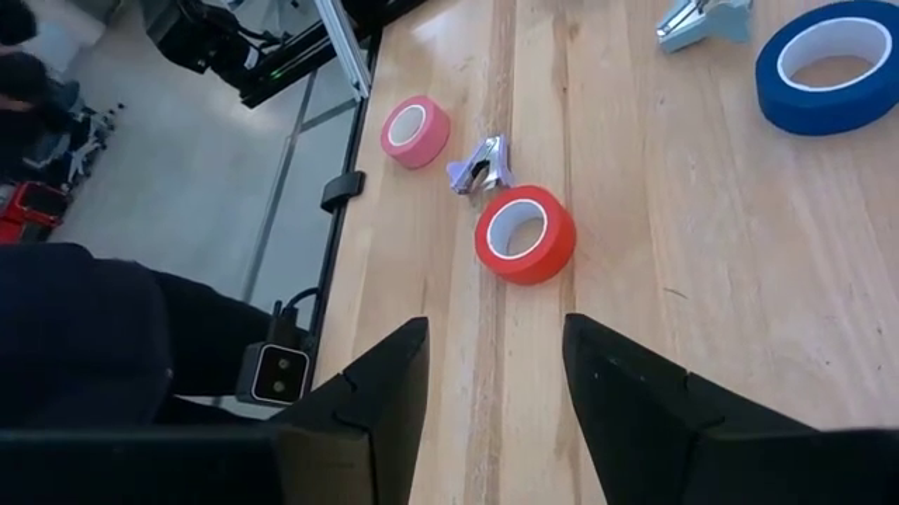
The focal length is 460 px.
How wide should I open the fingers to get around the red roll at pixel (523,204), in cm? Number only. 5.9
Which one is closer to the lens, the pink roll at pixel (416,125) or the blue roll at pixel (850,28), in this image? blue roll
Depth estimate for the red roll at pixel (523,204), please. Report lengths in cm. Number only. 29.3
